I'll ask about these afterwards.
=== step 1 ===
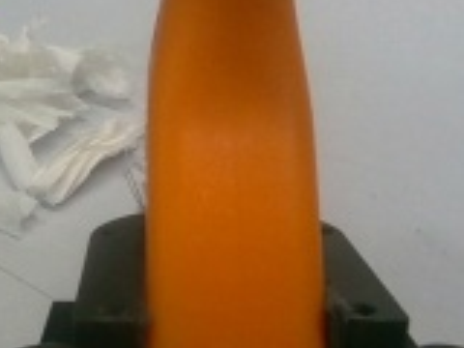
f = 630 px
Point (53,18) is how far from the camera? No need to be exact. 0.38 metres.
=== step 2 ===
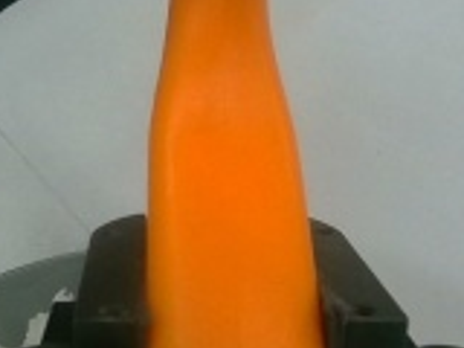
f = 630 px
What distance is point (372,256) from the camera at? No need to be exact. 0.22 metres.
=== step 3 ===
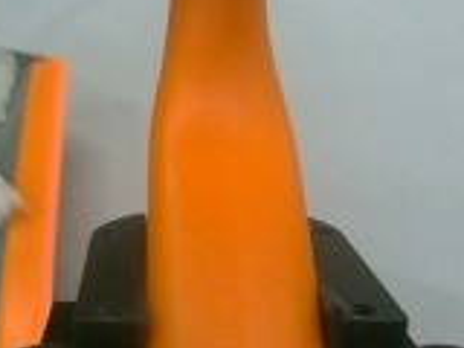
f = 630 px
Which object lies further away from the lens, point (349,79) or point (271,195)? Point (349,79).
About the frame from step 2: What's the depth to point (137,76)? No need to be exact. 0.31 metres.
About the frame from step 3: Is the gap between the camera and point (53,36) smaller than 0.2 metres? No.
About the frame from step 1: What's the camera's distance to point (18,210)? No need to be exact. 0.25 metres.
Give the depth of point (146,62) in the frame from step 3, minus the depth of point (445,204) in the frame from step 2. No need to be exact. 0.13 metres.
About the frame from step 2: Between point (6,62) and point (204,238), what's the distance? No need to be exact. 0.29 metres.
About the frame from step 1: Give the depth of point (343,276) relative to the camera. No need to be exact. 0.08 metres.
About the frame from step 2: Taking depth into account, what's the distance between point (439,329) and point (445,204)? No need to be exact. 0.05 metres.
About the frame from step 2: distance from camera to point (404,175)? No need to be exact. 0.24 metres.
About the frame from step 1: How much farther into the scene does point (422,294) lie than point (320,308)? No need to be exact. 0.12 metres.
